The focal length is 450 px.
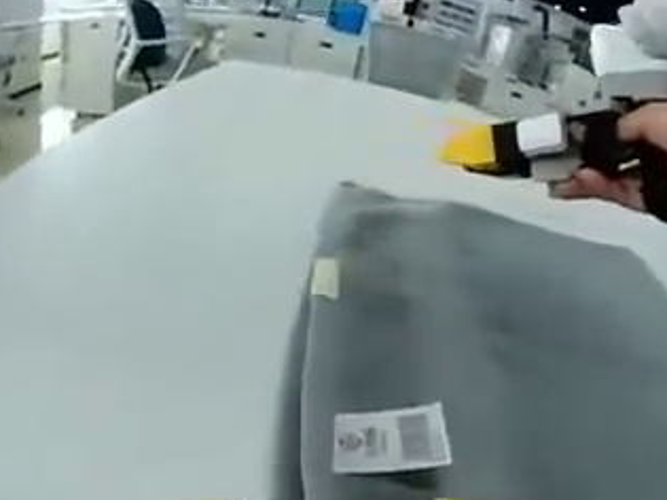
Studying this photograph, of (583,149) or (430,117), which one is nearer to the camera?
(583,149)

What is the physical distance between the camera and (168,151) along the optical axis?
0.430 metres

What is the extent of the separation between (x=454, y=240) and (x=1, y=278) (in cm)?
34.5

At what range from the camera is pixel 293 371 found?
21.5 cm

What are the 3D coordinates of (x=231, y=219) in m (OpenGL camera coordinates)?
(-0.076, 0.024, -0.330)

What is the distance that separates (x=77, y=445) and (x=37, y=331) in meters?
0.079

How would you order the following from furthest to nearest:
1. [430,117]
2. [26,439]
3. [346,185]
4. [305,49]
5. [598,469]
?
[305,49]
[430,117]
[346,185]
[598,469]
[26,439]

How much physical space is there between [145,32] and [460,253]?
2315mm

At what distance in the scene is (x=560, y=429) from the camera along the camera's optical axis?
8.20 inches

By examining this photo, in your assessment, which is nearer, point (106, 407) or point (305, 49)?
point (106, 407)

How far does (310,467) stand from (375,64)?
2.327m

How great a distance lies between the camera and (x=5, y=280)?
0.734 feet

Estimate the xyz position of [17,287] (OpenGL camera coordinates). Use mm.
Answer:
(-191, -16, -222)

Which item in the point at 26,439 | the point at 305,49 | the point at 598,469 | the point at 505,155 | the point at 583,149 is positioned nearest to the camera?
the point at 26,439

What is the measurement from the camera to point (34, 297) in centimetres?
21.8

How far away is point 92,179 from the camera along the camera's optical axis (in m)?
0.353

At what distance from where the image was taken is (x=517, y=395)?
0.743ft

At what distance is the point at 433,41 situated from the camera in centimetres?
230.2

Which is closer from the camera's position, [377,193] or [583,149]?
[583,149]

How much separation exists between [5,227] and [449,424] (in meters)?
0.326

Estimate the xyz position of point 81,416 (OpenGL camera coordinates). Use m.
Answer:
(-0.111, -0.069, -0.164)

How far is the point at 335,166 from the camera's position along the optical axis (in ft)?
1.545

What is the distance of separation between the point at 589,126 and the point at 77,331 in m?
0.315
